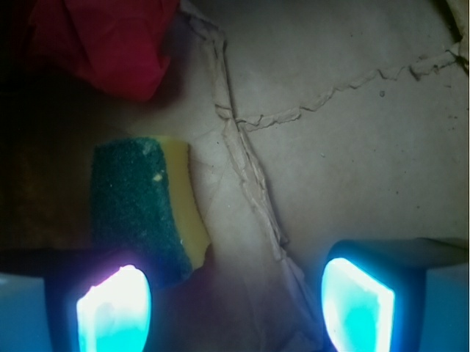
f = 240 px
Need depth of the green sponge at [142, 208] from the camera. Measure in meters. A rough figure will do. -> 0.08
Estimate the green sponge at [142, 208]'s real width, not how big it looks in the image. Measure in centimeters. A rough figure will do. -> 4
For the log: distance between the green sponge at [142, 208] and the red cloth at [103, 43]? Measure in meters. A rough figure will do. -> 0.05
